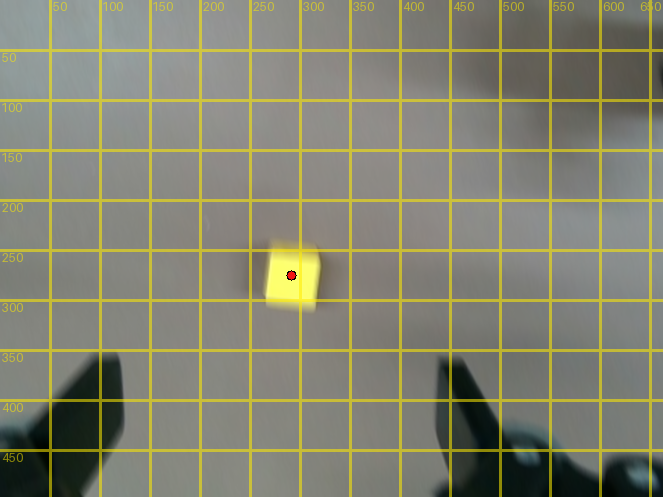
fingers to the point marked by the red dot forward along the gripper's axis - 0.356 meters.
